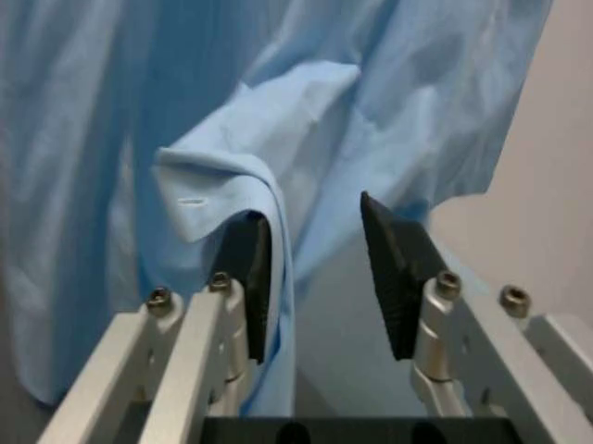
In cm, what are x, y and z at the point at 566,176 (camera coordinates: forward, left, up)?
(53.7, -49.3, 6.5)

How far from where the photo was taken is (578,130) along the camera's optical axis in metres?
0.521

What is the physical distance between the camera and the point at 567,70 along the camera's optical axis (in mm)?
515

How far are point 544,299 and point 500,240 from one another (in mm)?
112

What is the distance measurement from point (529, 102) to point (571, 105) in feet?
0.195

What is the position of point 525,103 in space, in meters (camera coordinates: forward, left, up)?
(0.550, -0.429, 0.167)

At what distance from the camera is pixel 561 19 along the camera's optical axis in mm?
510

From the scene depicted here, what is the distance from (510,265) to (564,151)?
17.9cm

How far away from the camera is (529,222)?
0.574 metres

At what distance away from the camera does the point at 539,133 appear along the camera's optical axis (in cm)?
54.7

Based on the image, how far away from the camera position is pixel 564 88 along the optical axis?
1.709 feet

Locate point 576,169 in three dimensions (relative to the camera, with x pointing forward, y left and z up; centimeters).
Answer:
(52.9, -50.3, 7.2)

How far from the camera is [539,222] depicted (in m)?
0.566

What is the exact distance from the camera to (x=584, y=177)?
0.526m

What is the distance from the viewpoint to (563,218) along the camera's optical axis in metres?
0.547
